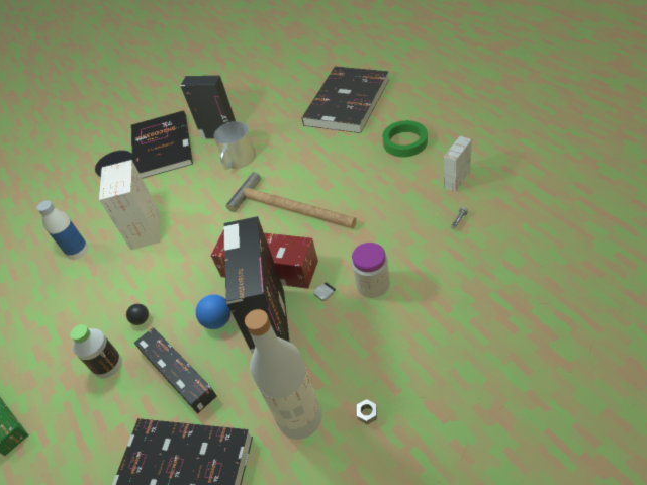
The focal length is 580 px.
From the lens, the box at (207,103) is about 1.424 metres away.
The distance from the camera to point (112,66) exceeds that to the nut at (364,406) by 0.886 metres.
From the ball at (136,314) to the box at (207,103) it is 0.572 metres.
The direct distance between the bottle at (95,351) and the nut at (364,406) works out to 0.483 metres.
From where the picture was taken, point (219,461) is about 0.914 metres away.
